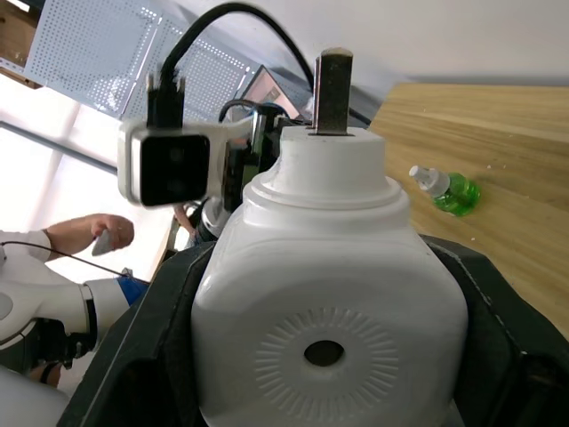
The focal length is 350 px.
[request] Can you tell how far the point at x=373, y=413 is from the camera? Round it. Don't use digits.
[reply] Eight centimetres
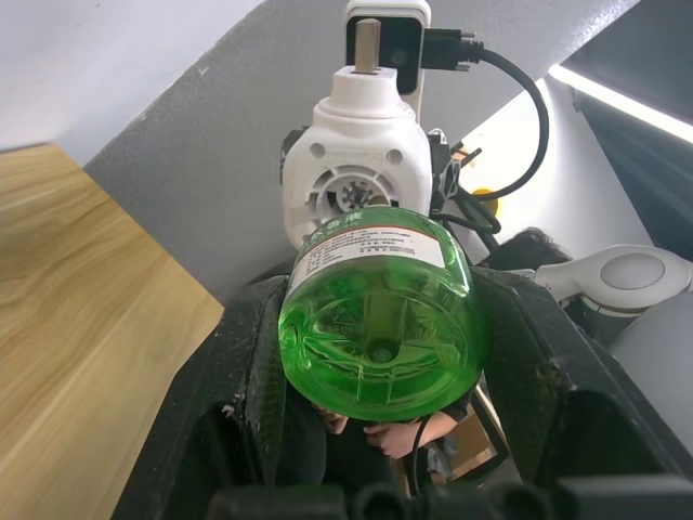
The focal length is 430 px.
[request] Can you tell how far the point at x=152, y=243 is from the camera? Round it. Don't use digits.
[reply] Fifty-seven centimetres
